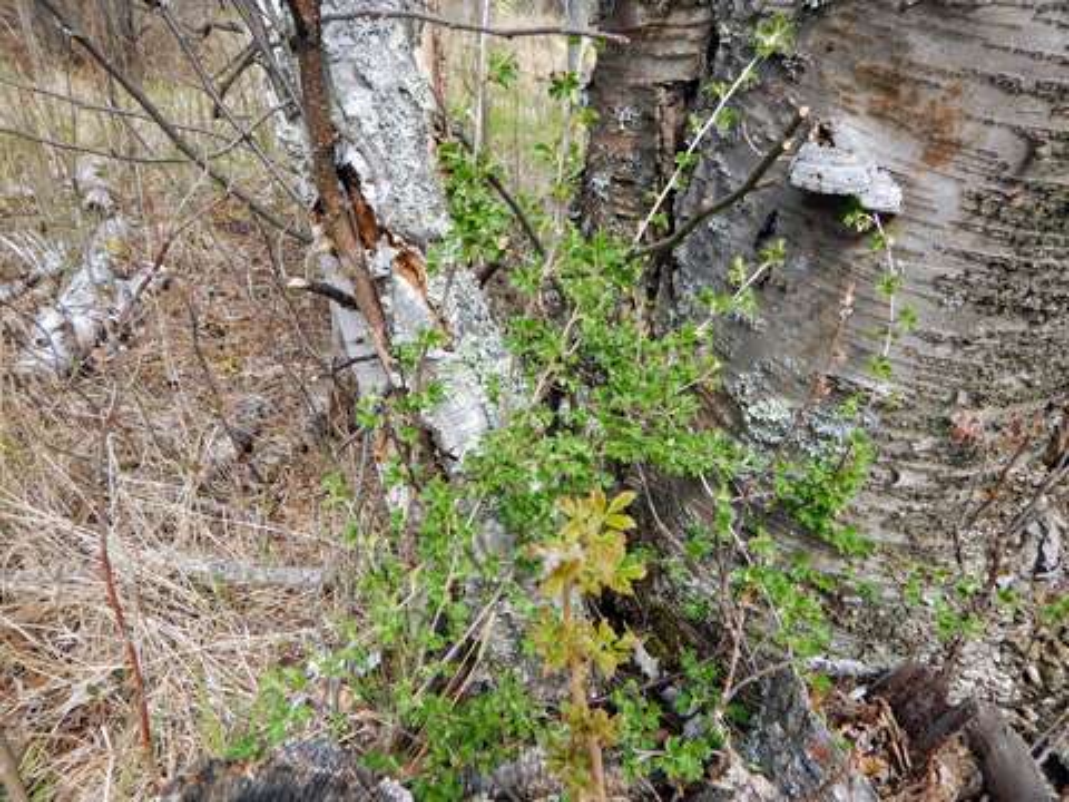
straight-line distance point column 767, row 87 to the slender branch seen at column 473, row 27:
0.42 m
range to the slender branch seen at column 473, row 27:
1.07 m
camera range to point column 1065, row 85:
1.14 m
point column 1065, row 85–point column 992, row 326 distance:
0.29 m
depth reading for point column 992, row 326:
1.26 m
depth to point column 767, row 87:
1.30 m
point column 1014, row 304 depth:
1.24 m
